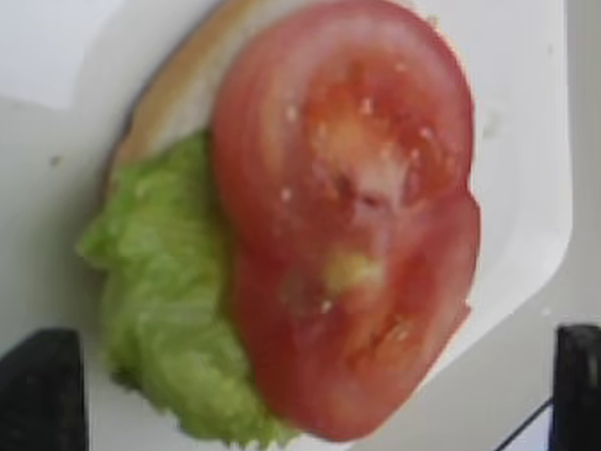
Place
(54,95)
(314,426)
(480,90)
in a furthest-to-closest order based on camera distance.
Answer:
1. (480,90)
2. (314,426)
3. (54,95)

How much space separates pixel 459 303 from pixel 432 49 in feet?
0.191

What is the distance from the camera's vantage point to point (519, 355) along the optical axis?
25.2 cm

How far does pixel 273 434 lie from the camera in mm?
173

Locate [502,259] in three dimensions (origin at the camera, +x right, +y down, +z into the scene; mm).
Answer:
(58, 10, 252)

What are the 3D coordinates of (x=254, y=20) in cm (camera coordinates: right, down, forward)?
(-0.8, -3.6, 15.3)

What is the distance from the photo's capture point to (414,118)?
0.168 metres

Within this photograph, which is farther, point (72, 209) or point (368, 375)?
point (368, 375)

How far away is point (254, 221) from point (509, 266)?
13.0 cm

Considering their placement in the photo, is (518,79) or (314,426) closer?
(314,426)

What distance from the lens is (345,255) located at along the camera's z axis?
0.159 m

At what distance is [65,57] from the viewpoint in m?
0.147

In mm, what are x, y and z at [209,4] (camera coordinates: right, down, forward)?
(-17, -41, 162)

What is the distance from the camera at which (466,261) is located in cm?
18.8

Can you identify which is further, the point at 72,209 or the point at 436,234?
the point at 436,234

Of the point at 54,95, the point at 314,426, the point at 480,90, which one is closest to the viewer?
the point at 54,95

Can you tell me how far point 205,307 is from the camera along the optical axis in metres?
0.155

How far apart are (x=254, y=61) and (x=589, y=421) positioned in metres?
0.079

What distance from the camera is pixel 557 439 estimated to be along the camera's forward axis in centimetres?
11.8

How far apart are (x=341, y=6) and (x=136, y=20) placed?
0.036 meters

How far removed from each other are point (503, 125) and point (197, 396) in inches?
4.79

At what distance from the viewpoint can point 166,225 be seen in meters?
0.147

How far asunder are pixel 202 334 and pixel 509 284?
13.0cm
